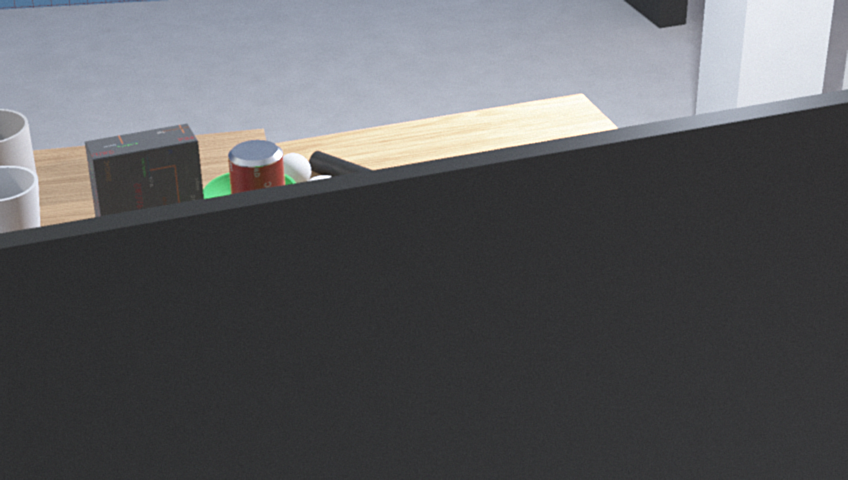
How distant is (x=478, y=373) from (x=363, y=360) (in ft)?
0.312

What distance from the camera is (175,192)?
1.353 metres

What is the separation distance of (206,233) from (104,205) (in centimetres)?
37.3

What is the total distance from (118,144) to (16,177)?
18.8 cm

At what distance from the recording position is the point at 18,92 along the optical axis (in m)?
3.688

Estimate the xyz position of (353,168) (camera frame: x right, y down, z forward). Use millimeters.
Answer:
(-78, -79, 1649)

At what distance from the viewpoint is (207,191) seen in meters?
1.587

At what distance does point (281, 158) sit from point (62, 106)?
7.567ft

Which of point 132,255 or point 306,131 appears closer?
point 132,255

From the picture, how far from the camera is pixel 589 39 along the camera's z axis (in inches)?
154.59

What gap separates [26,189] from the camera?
1.469 meters

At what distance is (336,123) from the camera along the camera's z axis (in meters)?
3.511

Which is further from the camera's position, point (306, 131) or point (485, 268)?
point (306, 131)

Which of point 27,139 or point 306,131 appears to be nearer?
point 27,139

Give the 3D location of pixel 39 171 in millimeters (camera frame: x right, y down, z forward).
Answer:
(-439, -78, 1703)

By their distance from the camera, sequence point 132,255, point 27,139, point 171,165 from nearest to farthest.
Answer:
1. point 132,255
2. point 171,165
3. point 27,139

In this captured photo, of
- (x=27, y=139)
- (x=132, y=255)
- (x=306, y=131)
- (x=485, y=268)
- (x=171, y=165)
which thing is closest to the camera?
(x=132, y=255)

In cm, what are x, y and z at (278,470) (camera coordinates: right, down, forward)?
(-10.8, 17.0, 110.3)

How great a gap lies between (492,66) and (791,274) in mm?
2650

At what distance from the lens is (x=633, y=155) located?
3.518ft

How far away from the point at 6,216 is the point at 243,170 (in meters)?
0.228

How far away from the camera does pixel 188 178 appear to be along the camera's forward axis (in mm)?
1351

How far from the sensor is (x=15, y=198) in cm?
141.1
